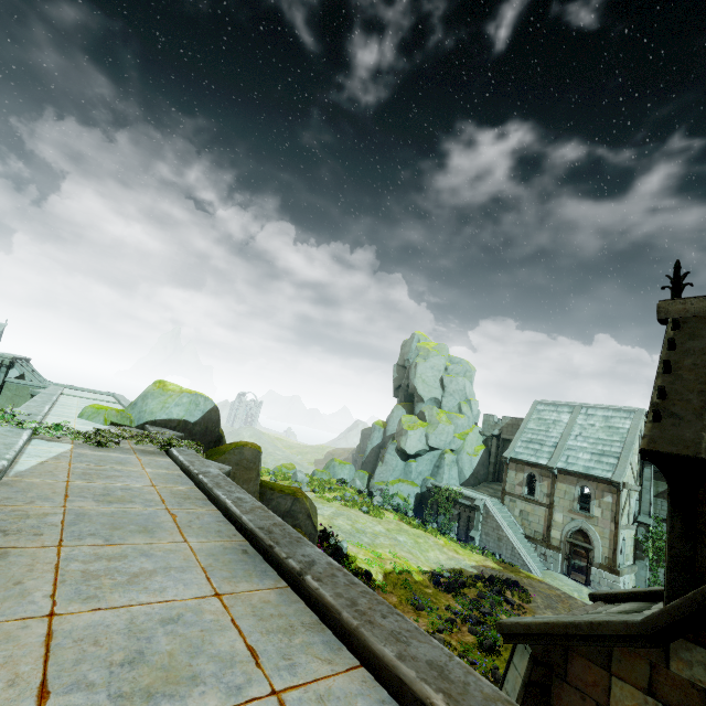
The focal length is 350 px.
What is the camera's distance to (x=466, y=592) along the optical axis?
1947cm

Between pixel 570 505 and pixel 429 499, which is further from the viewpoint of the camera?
pixel 429 499

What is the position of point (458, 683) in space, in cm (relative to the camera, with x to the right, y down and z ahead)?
(77, 242, 258)

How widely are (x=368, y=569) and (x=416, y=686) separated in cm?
1730

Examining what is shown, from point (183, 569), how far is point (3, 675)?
1.74 metres

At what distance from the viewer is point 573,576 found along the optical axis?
2578 centimetres

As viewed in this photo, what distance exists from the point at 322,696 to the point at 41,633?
2.06m

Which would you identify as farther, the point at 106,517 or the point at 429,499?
the point at 429,499

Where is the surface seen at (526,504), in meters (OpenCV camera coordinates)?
(14.34, 12.52, 29.14)

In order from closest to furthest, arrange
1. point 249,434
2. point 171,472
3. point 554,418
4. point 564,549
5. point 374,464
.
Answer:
point 171,472 → point 564,549 → point 554,418 → point 374,464 → point 249,434

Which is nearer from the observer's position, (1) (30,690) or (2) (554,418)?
(1) (30,690)

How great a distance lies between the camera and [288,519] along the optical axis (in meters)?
14.4

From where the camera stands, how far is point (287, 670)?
268 cm

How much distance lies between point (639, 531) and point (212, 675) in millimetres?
34553

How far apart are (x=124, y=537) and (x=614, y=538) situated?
3056cm

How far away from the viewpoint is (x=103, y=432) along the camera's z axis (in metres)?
9.06

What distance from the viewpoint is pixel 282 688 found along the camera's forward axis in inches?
98.1

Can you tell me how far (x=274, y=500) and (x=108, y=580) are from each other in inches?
452

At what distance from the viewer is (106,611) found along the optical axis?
2896mm

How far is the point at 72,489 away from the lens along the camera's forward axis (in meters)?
5.50

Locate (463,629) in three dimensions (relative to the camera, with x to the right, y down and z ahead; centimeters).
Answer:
(489, 1219, 1558)

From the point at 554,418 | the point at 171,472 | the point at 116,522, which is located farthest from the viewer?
the point at 554,418

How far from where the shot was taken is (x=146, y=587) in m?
3.35
